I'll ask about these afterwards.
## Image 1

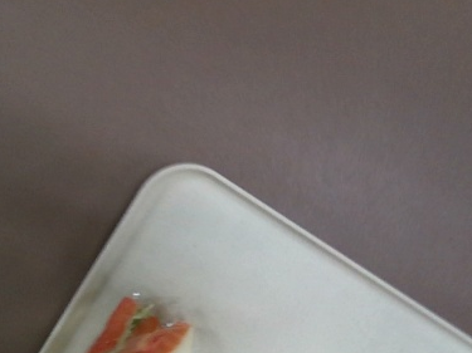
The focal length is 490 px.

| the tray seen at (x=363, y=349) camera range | 32.5 cm |
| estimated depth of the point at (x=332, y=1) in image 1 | 33.1 cm |
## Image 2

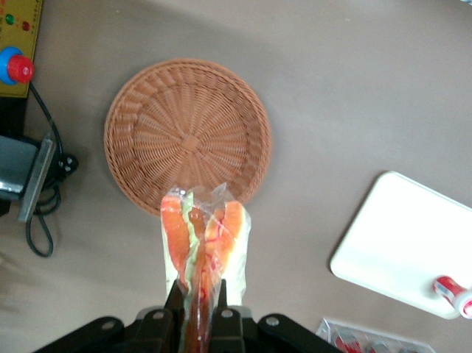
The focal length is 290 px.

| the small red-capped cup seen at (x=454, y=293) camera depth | 63.8 cm |
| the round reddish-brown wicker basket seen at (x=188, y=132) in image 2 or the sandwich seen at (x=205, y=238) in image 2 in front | the sandwich |
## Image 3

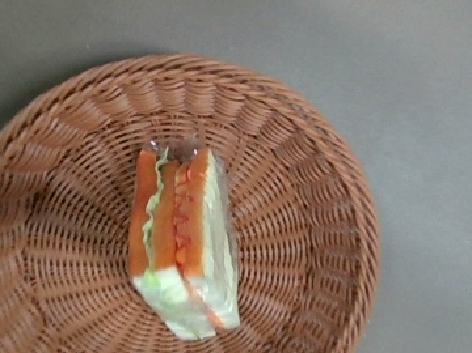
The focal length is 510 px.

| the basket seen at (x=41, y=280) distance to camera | 36.3 cm |
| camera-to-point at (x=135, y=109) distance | 34.0 cm |
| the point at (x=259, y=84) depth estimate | 32.9 cm |
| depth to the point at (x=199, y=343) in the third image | 39.2 cm |
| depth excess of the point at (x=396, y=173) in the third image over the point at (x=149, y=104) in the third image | 7.5 cm |
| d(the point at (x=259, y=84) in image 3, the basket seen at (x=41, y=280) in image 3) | 20.9 cm |
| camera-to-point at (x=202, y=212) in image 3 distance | 27.9 cm |
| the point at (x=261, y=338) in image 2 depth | 10.6 cm |
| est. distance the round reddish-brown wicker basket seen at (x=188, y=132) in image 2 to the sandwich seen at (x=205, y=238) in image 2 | 40.1 cm |
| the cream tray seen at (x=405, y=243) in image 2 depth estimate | 64.5 cm |
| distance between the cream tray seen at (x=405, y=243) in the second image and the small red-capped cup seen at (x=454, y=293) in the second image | 15.1 cm |
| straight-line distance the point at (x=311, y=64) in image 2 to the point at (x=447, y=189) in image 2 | 41.2 cm |
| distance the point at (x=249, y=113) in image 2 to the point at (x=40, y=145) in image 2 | 36.9 cm |
